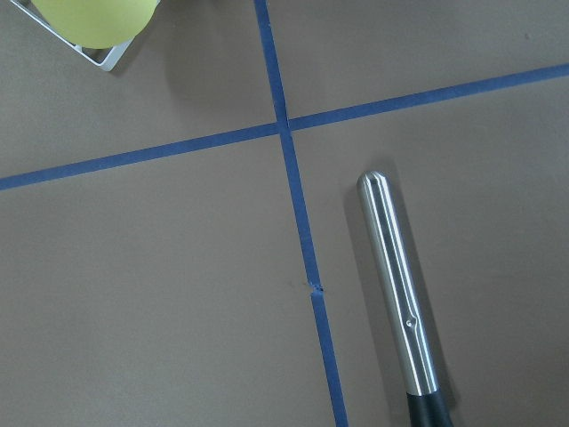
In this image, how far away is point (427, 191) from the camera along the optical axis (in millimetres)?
335

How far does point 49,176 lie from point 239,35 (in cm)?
20.0

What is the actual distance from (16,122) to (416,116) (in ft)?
1.104

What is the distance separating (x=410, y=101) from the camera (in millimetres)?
336

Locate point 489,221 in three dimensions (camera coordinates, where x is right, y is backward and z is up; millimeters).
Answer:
(164, -332, -5)

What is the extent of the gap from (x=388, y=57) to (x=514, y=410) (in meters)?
0.302

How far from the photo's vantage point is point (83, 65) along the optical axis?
34.9cm

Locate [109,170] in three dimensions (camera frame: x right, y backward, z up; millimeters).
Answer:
(-147, -348, 38)

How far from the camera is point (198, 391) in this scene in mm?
343

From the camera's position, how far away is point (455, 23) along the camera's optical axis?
33.5cm

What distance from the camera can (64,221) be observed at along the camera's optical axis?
13.75 inches

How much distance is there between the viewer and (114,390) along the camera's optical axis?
34.6 cm

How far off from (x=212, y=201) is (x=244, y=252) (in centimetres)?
4.9

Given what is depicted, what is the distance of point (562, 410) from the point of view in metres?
0.328

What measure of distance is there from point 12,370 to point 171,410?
141 millimetres

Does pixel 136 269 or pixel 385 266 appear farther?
pixel 136 269

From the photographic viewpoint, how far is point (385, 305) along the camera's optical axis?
0.329m

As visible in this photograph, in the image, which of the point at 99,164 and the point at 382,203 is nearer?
the point at 382,203

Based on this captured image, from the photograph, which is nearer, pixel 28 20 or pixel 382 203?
pixel 382 203

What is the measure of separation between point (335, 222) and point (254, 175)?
0.253ft

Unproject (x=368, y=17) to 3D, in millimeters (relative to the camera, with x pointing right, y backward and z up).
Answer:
(68, -338, 162)
